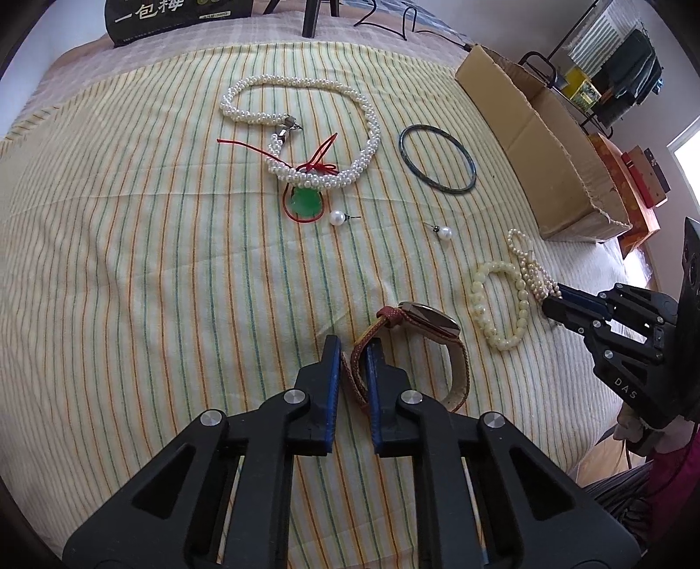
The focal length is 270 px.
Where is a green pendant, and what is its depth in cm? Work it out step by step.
Location: (305, 204)
Opposite edges: (289, 203), (322, 203)
Span in pixels = 322 − 289 = 33 px
Physical span ≈ 1.8 cm
Distance = focal length × physical span ÷ span in pixels = 270 × 1.8 ÷ 33 = 14.7 cm
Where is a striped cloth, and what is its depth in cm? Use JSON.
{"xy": [161, 291], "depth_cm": 10.6}
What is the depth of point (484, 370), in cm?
13.8
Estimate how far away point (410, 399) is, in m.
0.076
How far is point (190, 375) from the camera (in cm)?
9.9
